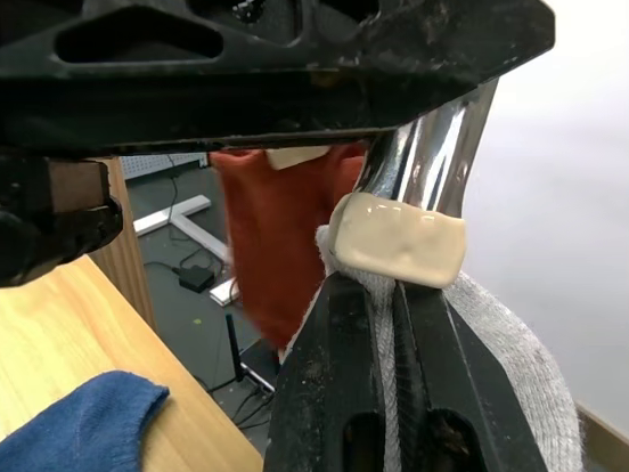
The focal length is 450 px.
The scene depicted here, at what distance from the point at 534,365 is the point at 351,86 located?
0.204 ft

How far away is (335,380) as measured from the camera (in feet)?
0.210

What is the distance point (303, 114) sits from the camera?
0.064 meters

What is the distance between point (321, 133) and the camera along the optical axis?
0.069m

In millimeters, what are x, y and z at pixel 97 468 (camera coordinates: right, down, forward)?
(-118, 126, 247)

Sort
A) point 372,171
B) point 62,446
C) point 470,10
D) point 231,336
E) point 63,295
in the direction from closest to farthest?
point 470,10 < point 372,171 < point 62,446 < point 63,295 < point 231,336

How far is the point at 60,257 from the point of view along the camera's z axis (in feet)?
0.264

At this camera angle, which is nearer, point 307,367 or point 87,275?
point 307,367

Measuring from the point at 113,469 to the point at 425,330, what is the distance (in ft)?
0.795

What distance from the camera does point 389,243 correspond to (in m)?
0.078

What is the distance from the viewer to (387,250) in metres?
0.078

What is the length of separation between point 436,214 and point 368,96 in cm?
2.6

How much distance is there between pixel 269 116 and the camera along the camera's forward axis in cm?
6.4

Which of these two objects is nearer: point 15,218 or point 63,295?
point 15,218

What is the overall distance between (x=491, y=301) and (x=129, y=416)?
0.249 meters

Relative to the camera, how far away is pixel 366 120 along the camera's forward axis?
2.65 inches

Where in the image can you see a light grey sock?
[505,355]

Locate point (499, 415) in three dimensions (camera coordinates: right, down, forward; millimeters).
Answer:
(26, 25, 60)
